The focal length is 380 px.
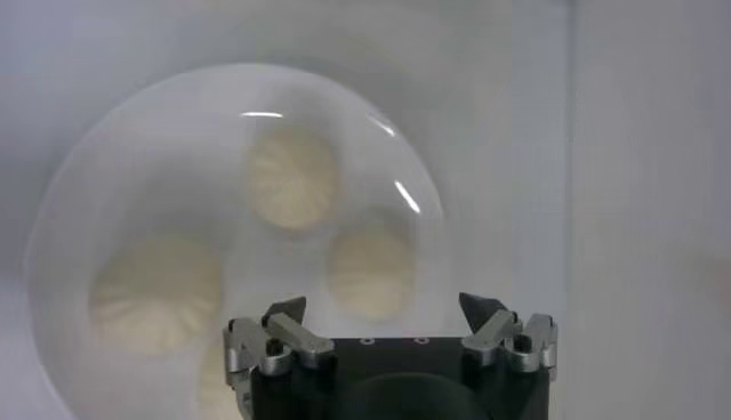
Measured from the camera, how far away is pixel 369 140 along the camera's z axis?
333 mm

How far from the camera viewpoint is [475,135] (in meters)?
0.406

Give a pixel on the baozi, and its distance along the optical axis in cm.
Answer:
(294,177), 31.6 cm

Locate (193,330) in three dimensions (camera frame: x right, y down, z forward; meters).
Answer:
(-0.131, 0.085, 0.280)

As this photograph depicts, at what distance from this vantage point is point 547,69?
456 mm

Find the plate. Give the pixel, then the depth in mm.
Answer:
(138, 172), 268 mm

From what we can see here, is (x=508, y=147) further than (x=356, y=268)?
Yes

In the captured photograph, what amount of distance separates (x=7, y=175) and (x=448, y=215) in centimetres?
35.0

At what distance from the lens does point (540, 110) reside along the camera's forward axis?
1.467ft

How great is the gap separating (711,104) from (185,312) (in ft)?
1.606

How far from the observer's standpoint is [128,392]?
26.1 centimetres

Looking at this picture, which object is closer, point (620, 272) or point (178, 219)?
point (178, 219)

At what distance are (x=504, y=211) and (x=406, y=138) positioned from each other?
142mm

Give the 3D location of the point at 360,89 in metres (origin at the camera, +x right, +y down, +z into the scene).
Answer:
(-0.007, -0.120, 0.353)

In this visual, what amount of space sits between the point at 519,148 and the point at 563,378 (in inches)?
10.97

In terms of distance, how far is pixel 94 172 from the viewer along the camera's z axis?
0.824ft

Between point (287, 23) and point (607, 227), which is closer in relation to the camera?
point (287, 23)

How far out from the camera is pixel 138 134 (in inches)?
10.35

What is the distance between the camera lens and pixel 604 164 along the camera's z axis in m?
0.431
